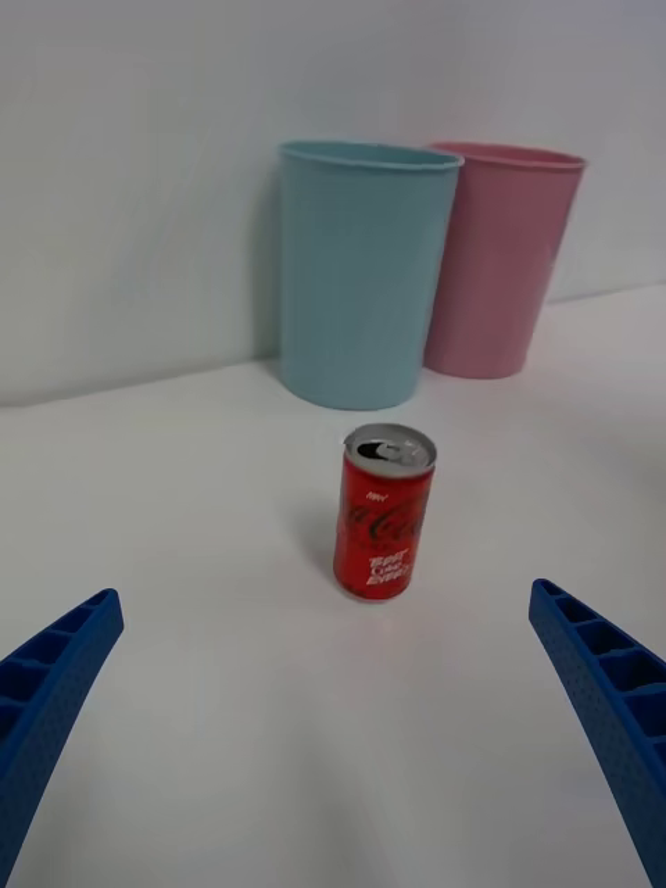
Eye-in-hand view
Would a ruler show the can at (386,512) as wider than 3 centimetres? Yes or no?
yes
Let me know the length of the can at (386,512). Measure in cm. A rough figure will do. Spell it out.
eleven centimetres
